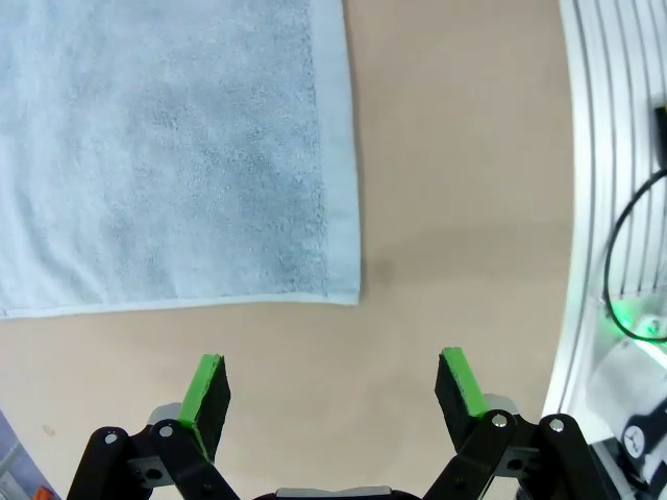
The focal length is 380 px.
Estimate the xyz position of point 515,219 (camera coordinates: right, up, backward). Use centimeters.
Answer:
(10.6, 2.2, -20.1)

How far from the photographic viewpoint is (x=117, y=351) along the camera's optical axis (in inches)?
10.00

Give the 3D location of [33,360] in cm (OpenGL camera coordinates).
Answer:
(-28.8, -10.0, -27.3)

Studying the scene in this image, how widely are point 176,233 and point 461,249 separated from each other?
0.558 ft

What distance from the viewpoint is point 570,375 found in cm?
39.7

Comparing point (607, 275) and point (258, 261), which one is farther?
point (607, 275)

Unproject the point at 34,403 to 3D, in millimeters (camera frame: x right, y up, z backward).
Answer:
(-324, -160, -297)

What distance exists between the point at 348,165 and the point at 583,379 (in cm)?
42.2

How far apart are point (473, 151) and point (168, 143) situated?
174 millimetres

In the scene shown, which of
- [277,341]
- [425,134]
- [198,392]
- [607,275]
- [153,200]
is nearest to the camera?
[198,392]

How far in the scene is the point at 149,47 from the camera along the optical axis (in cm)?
18.2

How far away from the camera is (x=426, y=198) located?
202 mm

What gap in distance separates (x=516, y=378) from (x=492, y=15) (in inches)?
9.20

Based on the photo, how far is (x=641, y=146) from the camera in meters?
0.30

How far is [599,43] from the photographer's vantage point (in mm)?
271

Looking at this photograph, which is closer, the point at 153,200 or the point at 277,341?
the point at 153,200

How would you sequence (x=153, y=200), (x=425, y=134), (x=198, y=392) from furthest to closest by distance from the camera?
1. (x=153, y=200)
2. (x=425, y=134)
3. (x=198, y=392)

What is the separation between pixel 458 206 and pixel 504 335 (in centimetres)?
9.3

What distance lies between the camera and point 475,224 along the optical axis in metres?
0.20

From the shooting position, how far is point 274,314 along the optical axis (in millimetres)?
231

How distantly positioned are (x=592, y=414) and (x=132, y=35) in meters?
0.62

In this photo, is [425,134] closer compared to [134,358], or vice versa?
[425,134]

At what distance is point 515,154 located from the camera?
0.621 ft
